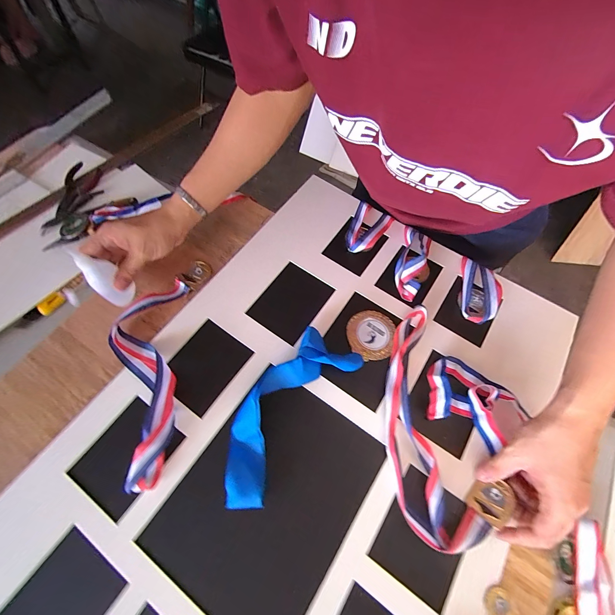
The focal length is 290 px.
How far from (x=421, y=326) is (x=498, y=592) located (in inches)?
11.75

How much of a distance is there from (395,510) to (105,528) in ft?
1.06

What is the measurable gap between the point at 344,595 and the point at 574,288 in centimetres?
171.0

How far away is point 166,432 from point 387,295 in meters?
0.35

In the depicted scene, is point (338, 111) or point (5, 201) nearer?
point (338, 111)

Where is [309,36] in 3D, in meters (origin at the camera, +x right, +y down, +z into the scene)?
(0.001, -0.242, 0.262)

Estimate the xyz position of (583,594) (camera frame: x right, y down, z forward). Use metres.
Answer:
(0.296, 0.309, 0.316)

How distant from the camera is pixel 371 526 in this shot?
0.33m

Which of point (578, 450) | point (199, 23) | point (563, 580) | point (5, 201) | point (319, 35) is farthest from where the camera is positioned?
point (199, 23)

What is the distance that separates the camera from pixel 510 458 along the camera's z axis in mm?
317

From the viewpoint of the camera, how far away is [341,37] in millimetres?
251

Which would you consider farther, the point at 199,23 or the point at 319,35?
the point at 199,23

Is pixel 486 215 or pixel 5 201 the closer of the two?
pixel 486 215

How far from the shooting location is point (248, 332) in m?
0.43

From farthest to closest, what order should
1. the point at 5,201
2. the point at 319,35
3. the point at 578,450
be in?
the point at 5,201 → the point at 578,450 → the point at 319,35

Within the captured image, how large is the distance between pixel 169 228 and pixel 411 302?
1.168 ft

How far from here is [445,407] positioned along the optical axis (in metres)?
0.37

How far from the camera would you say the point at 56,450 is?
0.35 meters

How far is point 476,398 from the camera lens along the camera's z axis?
374mm

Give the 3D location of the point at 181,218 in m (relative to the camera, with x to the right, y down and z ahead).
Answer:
(-0.171, -0.120, 0.397)

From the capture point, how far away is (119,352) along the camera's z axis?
38.9 centimetres

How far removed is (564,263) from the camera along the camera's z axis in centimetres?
143.6

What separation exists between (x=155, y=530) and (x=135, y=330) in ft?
0.80
